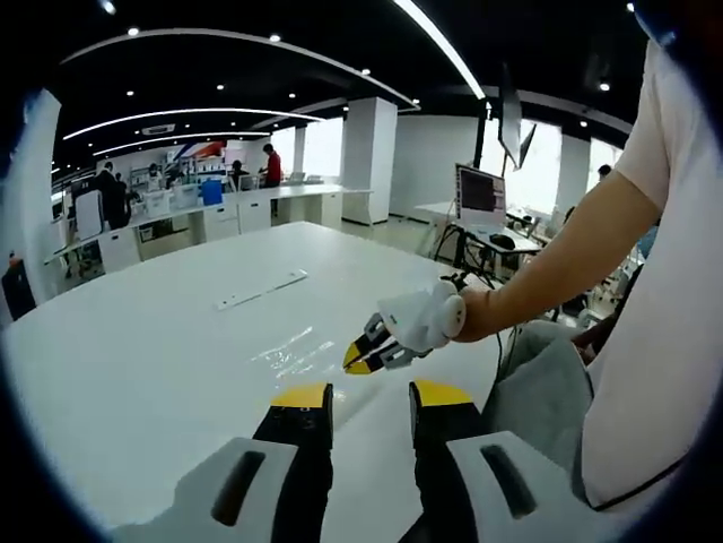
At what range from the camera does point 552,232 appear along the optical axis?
3216 millimetres

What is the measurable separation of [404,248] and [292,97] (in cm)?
411.4

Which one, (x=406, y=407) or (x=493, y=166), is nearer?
(x=406, y=407)

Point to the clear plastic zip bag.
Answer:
(292,346)

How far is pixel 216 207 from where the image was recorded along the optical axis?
2.023 m

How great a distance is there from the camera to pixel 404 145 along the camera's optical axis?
4.767 m

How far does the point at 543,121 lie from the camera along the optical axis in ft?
9.060

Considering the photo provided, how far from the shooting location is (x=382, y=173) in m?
4.451

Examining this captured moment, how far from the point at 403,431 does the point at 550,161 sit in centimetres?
477.9

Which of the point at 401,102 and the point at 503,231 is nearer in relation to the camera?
the point at 503,231

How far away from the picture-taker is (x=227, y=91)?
3.010 m

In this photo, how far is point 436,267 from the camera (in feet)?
2.833

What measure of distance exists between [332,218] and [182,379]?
3.261m

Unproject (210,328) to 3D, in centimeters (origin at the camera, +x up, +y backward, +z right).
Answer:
(-12.7, -43.5, -34.7)

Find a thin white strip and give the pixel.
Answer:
(262,290)

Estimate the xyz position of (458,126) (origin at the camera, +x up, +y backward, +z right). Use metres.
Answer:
(2.951, -3.955, 1.842)

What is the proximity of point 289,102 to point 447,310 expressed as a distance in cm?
594.2

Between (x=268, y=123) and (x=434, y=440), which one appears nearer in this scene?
(x=434, y=440)

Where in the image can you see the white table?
(147,339)

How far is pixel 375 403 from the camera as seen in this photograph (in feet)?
1.088
